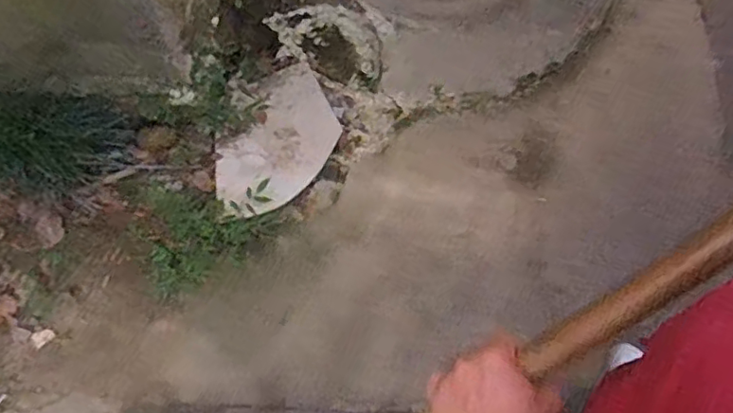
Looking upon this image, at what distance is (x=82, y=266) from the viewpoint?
1.383m

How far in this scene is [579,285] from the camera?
140.0cm

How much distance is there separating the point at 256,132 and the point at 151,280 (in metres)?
0.465

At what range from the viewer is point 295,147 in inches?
59.01

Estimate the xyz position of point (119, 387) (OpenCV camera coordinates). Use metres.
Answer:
(-0.577, 0.424, 1.312)

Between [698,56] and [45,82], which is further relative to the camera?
[698,56]

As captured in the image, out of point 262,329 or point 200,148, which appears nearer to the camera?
point 262,329

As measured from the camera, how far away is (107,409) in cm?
129.5

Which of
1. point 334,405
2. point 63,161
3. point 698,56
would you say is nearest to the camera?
point 334,405

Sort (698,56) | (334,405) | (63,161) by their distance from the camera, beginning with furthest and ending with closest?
(698,56) > (63,161) > (334,405)

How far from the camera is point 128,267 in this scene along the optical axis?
54.11 inches

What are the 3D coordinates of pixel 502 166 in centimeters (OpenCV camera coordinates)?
(36.7, -10.9, 151.3)

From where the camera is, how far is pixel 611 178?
1.468 meters

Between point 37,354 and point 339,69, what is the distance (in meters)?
1.048

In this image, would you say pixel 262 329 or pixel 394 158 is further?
pixel 394 158

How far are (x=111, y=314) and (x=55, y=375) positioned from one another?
0.183 meters

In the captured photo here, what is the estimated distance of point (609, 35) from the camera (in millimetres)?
1682

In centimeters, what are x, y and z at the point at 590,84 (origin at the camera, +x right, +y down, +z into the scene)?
(65.5, -35.6, 164.0)

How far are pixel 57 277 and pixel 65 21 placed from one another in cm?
60.7

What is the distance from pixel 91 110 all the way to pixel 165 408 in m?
0.755

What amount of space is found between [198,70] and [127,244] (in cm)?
47.8

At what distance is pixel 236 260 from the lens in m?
1.364

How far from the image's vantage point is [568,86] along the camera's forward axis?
162.8 cm
